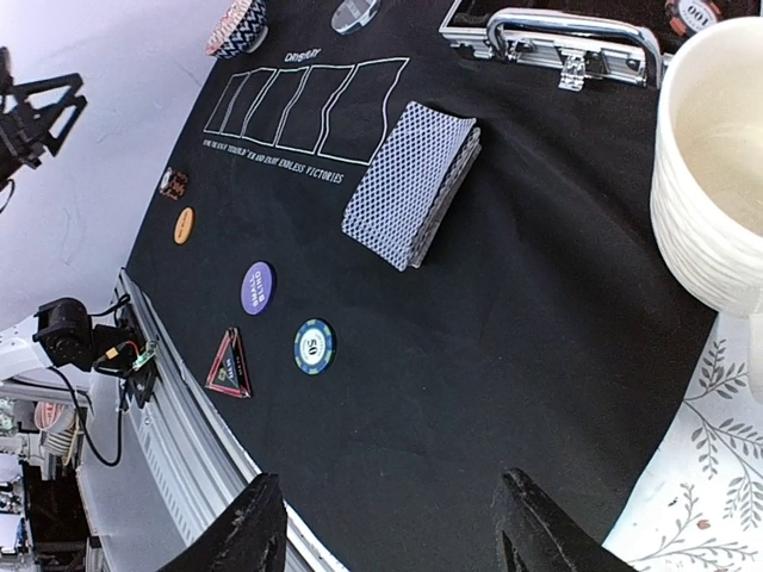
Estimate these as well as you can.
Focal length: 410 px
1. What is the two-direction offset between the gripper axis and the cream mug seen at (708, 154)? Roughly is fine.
0.15m right / 0.08m up.
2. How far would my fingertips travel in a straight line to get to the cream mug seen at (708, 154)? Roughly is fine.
0.19m.
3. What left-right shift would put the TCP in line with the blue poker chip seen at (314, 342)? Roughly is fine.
0.05m left.
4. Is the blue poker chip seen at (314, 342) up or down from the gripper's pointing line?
Down.
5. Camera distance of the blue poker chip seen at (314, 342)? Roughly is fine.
0.29m.
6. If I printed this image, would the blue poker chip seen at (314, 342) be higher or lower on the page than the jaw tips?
Higher.
